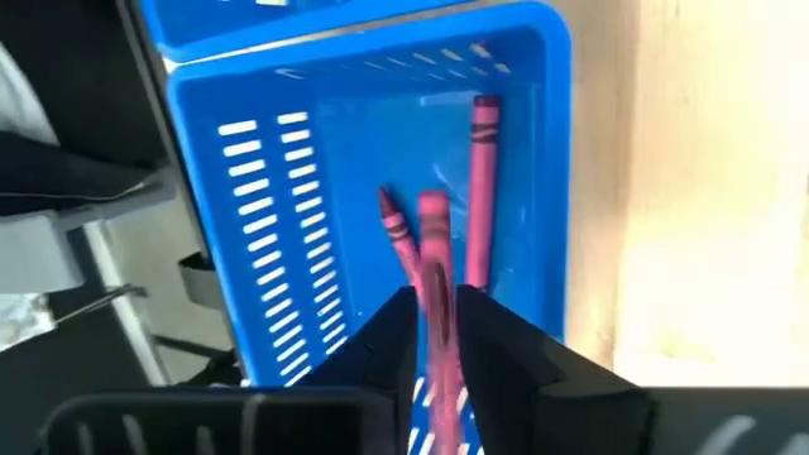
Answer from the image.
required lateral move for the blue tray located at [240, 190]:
left
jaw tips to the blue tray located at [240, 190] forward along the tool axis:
3.7 centimeters
